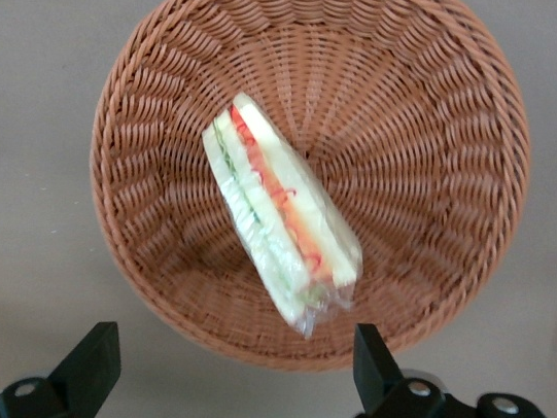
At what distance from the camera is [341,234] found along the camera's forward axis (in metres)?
0.23

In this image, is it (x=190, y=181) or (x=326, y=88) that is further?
(x=190, y=181)

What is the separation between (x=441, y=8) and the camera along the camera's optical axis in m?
0.23

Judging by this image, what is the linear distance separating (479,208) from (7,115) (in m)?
0.37

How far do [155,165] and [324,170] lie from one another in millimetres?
131

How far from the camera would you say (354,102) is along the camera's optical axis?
29.3cm

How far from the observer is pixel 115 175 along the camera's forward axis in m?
0.28

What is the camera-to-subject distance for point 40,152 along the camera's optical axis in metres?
0.32

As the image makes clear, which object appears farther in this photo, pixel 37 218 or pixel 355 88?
pixel 37 218

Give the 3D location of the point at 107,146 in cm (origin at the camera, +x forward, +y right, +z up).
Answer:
(26.3, -11.4, 4.2)

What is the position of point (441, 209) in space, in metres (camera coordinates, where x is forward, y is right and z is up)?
(0.310, 0.125, 0.000)

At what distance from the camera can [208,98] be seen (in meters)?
0.30

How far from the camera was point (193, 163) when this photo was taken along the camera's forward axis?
1.010 feet

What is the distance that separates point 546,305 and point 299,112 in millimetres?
272

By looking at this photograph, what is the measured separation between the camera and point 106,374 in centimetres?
13.7

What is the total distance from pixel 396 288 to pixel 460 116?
13.9cm
